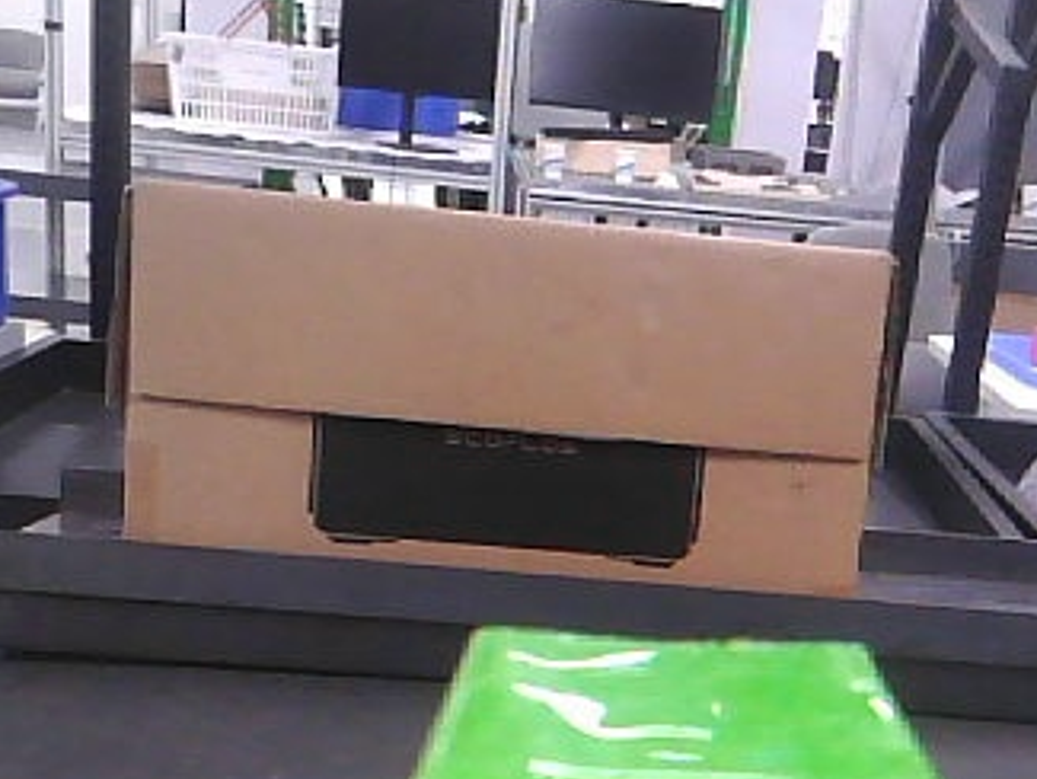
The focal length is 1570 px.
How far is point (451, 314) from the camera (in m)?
0.92
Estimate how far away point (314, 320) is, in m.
0.92
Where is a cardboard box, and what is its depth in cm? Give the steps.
Location: (416, 384)
Opposite edges: (133, 359), (870, 431)
Size in the image = √((870 - 133)² + (431 - 359)²) = 741 px
Real size ≈ 43.8 cm
Depth = focal length · real size / size in the image = 1570 · 43.8 / 741 = 92.8 cm
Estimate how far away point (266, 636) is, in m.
0.95
